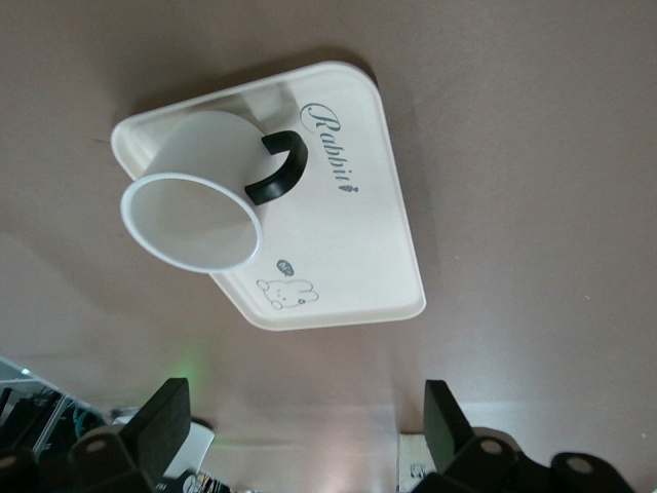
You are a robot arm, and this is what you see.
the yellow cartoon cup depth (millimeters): not in view
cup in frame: yes
